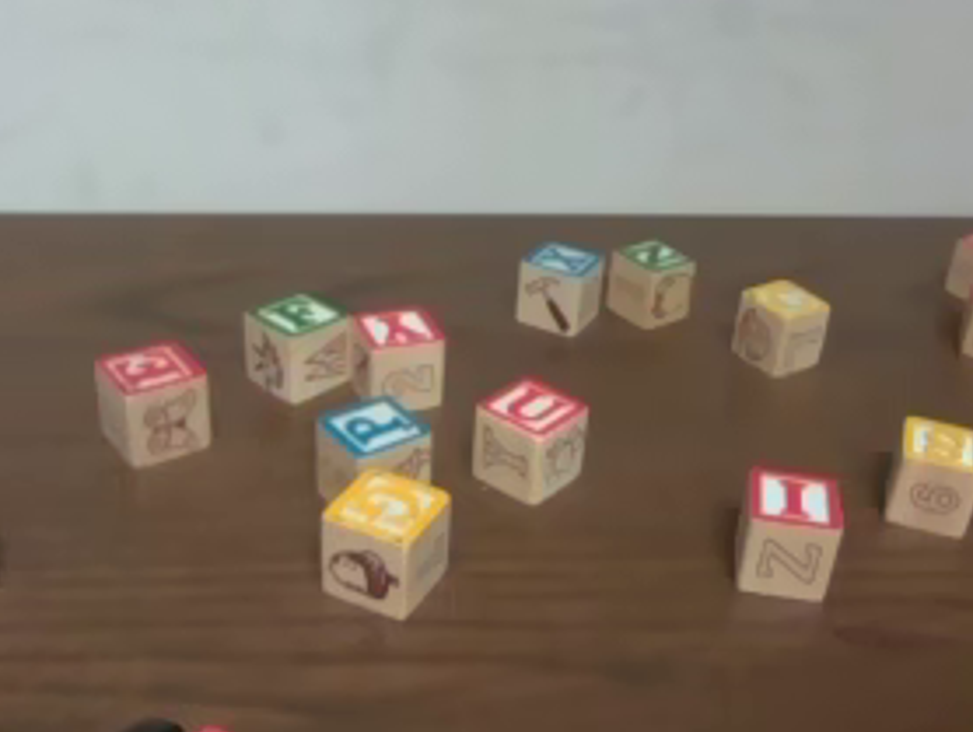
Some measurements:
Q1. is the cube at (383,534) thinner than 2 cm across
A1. No

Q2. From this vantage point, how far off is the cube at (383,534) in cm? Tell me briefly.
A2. About 33.8 cm.

